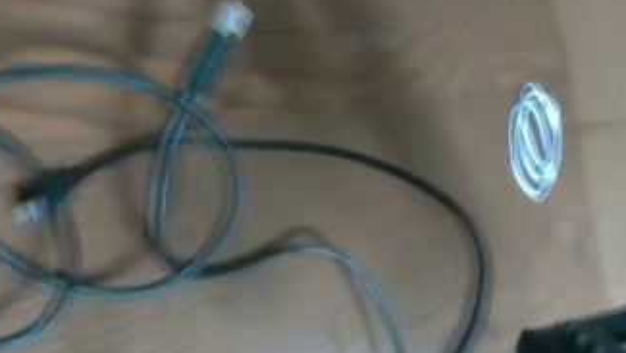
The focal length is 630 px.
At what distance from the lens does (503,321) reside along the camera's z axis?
59.6 centimetres

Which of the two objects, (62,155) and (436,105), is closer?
(62,155)

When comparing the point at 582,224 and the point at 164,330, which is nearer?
the point at 164,330

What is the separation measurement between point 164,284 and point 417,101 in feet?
0.959

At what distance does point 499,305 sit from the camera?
59.6 cm

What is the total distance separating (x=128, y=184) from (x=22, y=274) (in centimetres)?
6.2

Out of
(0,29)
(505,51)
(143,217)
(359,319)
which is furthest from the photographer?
(505,51)

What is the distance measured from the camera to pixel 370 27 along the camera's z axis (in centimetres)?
46.3

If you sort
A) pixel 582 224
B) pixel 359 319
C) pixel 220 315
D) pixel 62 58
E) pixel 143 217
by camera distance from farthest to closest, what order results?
pixel 582 224 > pixel 359 319 > pixel 220 315 > pixel 143 217 > pixel 62 58

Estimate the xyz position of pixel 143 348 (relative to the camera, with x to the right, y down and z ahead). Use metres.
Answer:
(-0.074, 0.075, 0.272)

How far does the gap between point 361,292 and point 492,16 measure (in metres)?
0.386

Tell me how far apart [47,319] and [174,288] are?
0.066m

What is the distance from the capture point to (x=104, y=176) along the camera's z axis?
26.3cm

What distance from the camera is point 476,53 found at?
625 mm

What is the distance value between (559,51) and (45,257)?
0.783 metres

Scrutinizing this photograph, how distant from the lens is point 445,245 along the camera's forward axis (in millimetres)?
521

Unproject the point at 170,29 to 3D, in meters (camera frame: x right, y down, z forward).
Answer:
(-0.071, -0.073, 0.301)

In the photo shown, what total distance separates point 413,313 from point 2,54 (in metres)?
0.337

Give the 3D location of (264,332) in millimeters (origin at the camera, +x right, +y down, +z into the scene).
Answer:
(-27, 82, 338)

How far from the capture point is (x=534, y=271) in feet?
2.218

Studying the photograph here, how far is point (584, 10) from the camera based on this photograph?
84.2cm

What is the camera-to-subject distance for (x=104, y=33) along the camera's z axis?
268 mm

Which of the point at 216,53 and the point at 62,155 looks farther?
the point at 216,53
